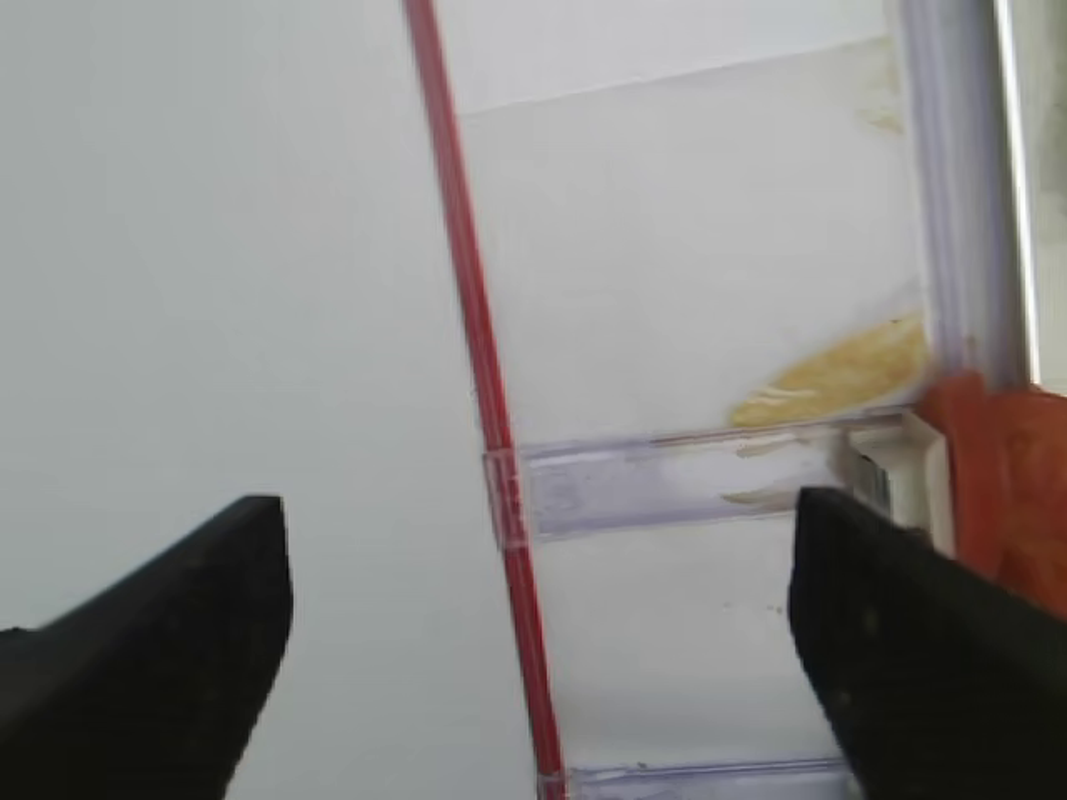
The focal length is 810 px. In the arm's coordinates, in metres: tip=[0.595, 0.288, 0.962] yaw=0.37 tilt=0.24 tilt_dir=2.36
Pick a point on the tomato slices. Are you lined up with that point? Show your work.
Tomato slices: at (1001, 484)
Going straight down, the gripper lands at: (583, 361)
Gap right in the image ≈ 0.125 m
Gap up in the image ≈ -0.028 m
Image right, in the arm's axes = (cos(yaw), sin(yaw)) = (cos(0.37), sin(0.37)) = (0.932, 0.362)
Image up, in the arm's axes = (-sin(yaw), cos(yaw)) = (-0.362, 0.932)
Move = gap right × image right + gap up × image up = 0.125 × (0.932, 0.362) + (-0.028) × (-0.362, 0.932) = (0.127, 0.019) m
New position = tip + move = (0.595, 0.288) + (0.127, 0.019) = (0.722, 0.307) m
Length of the move = √(0.127² + 0.019²) = 0.128 m
Lined up (within 0.02 m)? 0.128 ≥ 0.02, so no
